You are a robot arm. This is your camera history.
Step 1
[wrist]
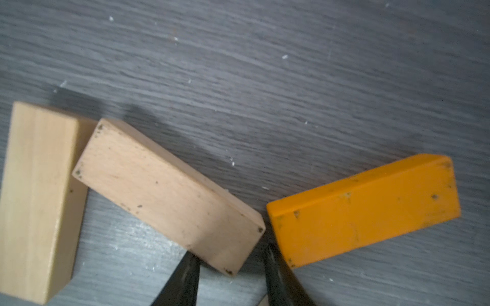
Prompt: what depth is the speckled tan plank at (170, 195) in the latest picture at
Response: roughly 7.8 cm

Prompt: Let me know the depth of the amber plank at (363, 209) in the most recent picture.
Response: roughly 8.1 cm

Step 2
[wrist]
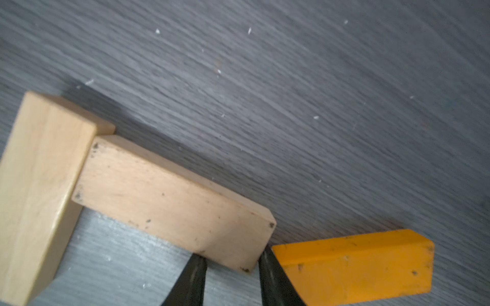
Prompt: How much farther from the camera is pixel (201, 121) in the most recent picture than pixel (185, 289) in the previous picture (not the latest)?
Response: 2.2 cm

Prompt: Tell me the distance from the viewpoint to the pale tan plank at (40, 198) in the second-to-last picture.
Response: roughly 7.9 cm

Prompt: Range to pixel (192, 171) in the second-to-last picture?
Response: roughly 8.4 cm

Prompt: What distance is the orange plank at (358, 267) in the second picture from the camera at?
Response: roughly 9.1 cm

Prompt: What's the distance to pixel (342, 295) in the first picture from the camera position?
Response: roughly 9.9 cm

